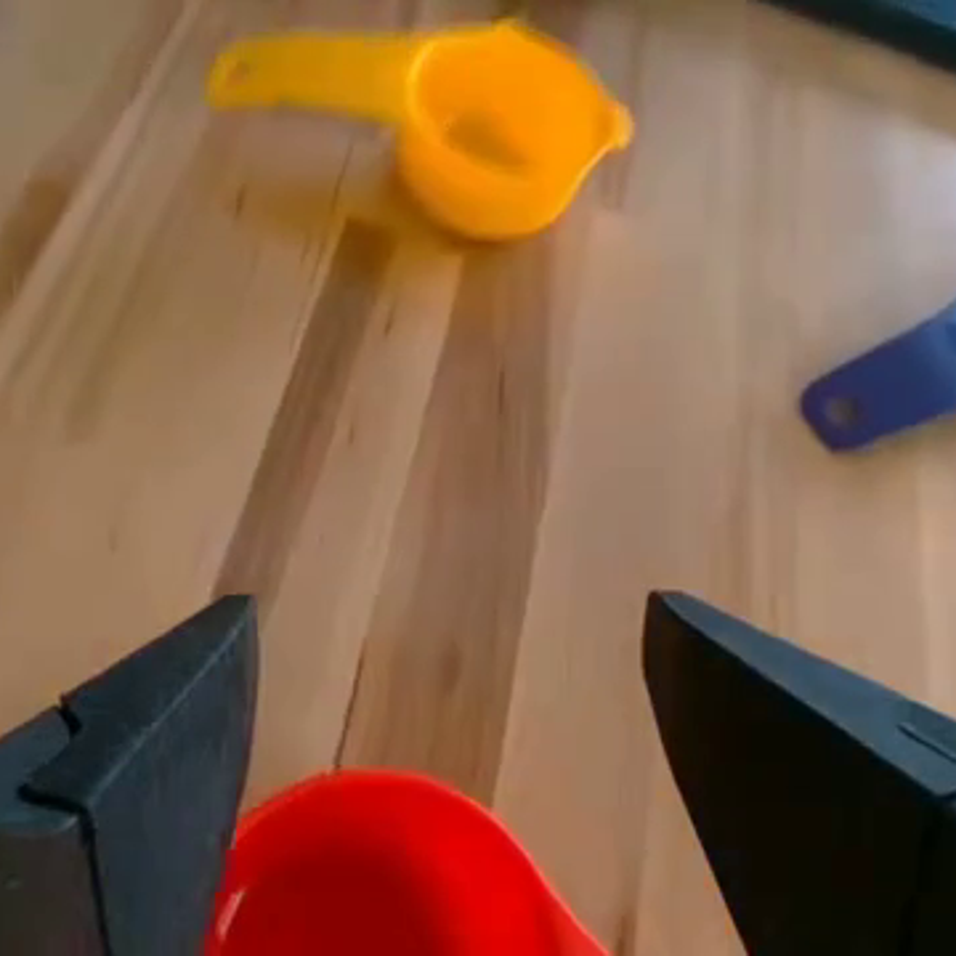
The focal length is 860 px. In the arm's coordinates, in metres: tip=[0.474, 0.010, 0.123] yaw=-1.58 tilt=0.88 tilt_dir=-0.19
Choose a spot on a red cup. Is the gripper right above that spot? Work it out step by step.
Red cup: pixel (378, 867)
Where the gripper would land: (333, 767)
Gap right in the picture ≈ 0.013 m
Gap up in the picture ≈ -0.019 m
Picture right, in the arm's axes = (cos(yaw), sin(yaw)) = (cos(-1.58), sin(-1.58)) = (-0.009, -1.000)
Picture up, in the arm's axes = (-sin(yaw), cos(yaw)) = (1.000, -0.009)
Move = gap right × picture right + gap up × picture up = 0.013 × (-0.009, -1.000) + (-0.019) × (1.000, -0.009) = (-0.019, -0.013) m
Goal = tip + move = (0.474, 0.010) + (-0.019, -0.013) = (0.455, -0.003) m
Length of the move = √((-0.019)² + (-0.013)²) = 0.023 m
Lined up (within 0.02 m)? 0.023 ≥ 0.02, so no
